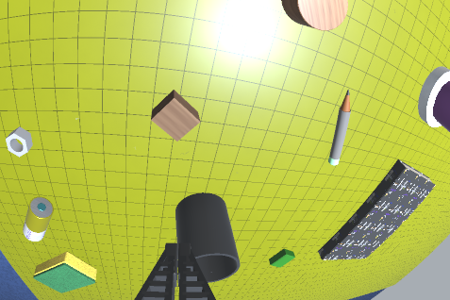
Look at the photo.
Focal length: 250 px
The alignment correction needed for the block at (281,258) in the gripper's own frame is 16.4 centimetres to the right and 20.7 centimetres down.
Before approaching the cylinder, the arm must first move 10.1 centimetres to the right and 15.7 centimetres up.
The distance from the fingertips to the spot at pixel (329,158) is 22.4 centimetres.
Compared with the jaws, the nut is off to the left.
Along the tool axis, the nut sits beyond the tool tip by 10.6 centimetres.
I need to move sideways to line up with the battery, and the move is 17.5 centimetres to the left.
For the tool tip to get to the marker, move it 17.3 centimetres to the right, 3.7 centimetres up and 12.5 centimetres forward.
